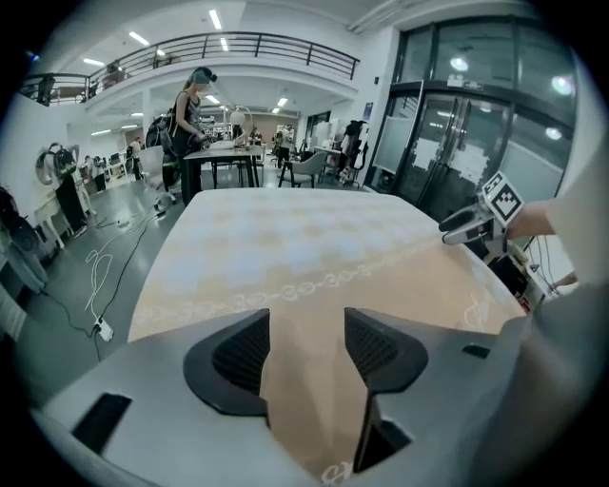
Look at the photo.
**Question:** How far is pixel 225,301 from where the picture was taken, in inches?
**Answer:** I'd estimate 5 inches.

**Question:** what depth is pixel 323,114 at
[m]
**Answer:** About 4.36 metres from the camera.

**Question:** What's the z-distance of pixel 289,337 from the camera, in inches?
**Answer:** Its depth is about 5 inches.

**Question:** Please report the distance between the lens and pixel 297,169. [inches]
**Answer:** The depth is 56 inches.

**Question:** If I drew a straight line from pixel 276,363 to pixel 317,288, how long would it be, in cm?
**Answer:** Looks like 9 centimetres.

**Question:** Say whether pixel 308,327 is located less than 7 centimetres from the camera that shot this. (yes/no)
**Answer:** No

